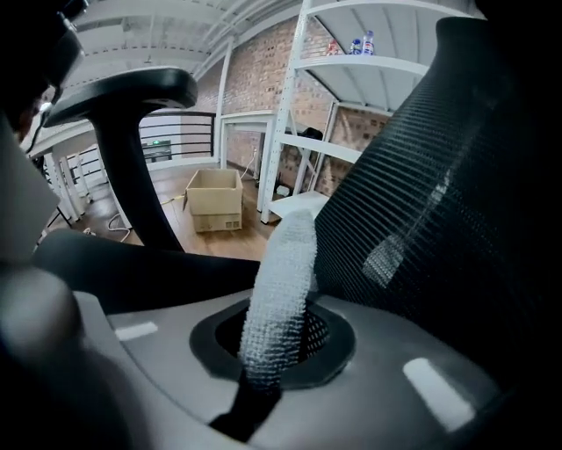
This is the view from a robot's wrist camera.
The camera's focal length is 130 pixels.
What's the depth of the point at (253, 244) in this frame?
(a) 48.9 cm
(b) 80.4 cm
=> b
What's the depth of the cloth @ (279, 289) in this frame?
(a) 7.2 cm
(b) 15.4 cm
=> a
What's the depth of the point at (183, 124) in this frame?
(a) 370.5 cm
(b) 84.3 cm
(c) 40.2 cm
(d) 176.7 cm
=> d
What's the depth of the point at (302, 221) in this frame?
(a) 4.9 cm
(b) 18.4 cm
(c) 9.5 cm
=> c
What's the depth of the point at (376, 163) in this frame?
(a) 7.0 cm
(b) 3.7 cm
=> a
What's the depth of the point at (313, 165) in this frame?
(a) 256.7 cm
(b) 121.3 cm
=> b
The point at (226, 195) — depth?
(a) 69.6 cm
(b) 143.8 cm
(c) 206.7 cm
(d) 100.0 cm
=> a
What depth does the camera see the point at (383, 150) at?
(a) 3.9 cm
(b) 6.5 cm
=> b
